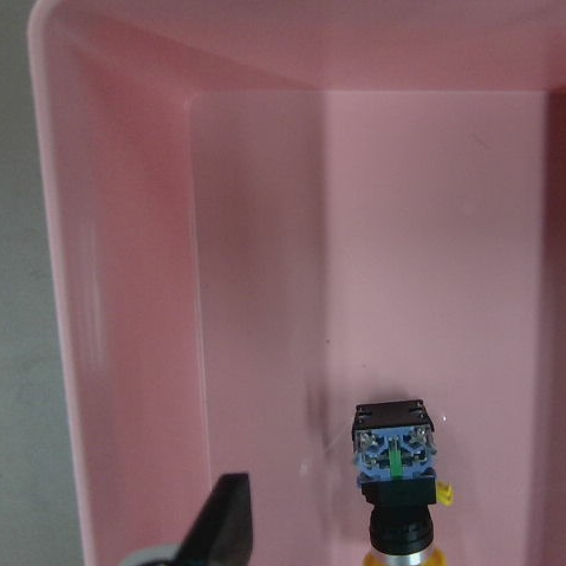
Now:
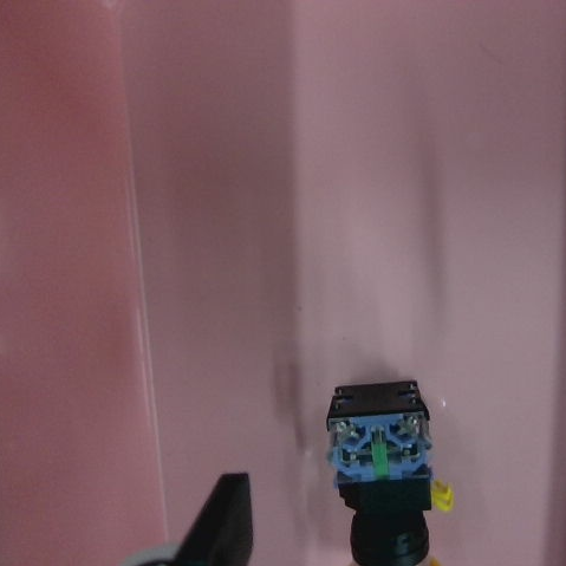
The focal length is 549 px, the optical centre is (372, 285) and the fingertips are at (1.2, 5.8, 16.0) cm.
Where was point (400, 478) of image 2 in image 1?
[411, 478]
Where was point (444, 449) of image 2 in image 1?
[445, 455]
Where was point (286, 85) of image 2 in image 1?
[319, 166]
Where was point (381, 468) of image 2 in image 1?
[396, 470]
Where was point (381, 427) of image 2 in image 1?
[396, 437]
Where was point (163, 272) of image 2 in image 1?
[218, 312]
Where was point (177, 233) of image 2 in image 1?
[230, 281]
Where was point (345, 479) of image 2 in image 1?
[367, 479]
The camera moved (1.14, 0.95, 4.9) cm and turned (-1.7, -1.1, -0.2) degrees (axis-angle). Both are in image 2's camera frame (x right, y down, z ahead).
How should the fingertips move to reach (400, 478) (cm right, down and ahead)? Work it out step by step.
Same point in image 1: (411, 478)
Lens distortion: small
With the camera's turn undone = (411, 478) rotated by (1.7, 1.1, 0.2) degrees = (421, 460)
Disparity in x = 421 - 400 = 21 px
Pixels from centre = 421 - 372 = 49 px
Depth = (focal length × move right - pixels from centre × move ahead) / disparity = (549 × 1.14 - 49 × 4.9) / 21 = (625.86 - 240.1) / 21 = 385.76 / 21 = 18.4 cm
Right of the camera = (x - centre x) × depth / focal length = (400 - 372) × 18.4 / 549 = 0.9 cm
Down from the camera = (y - centre y) × depth / focal length = (478 - 285) × 18.4 / 549 = 6.5 cm
Offset = (right, down, depth) - fingertips = (0.9, 6.5, 18.4) - (1.2, 5.8, 16.0) = (-0.3, 0.7, 2.4) cm
Between the fingers? no
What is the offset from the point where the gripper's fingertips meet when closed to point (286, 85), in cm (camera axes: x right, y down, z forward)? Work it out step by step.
Same point in image 1: (319, 166)
Lens distortion: small
With the camera's turn undone = (319, 166) rotated by (1.7, 1.1, 0.2) degrees = (330, 149)
Disparity in y = 149 - 85 = 64 px
Pixels from centre = 149 - 285 = -136 px
Depth = (focal length × move down - pixels from centre × move ahead) / disparity = (549 × 0.95 - (-136) × 4.9) / 64 = (521.55 - (-666.4)) / 64 = 1187.95 / 64 = 18.6 cm
Right of the camera = (x - centre x) × depth / focal length = (286 - 372) × 18.6 / 549 = -2.9 cm
Down from the camera = (y - centre y) × depth / focal length = (85 - 285) × 18.6 / 549 = -6.8 cm
Offset = (right, down, depth) - fingertips = (-2.9, -6.8, 18.6) - (1.2, 5.8, 16.0) = (-4.1, -12.6, 2.6) cm
Between the fingers? no
